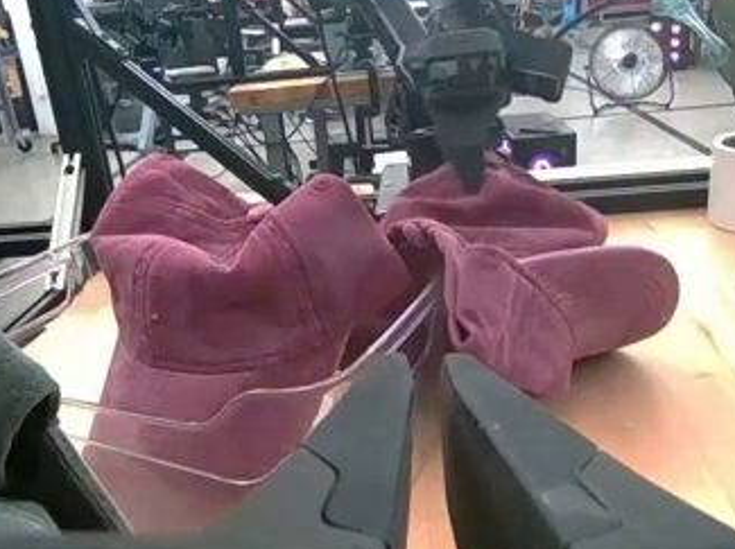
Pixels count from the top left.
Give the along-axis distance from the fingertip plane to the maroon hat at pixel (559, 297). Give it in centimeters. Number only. 29.0
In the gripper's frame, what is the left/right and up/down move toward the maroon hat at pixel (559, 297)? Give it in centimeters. 10.7 right / 9.6 down
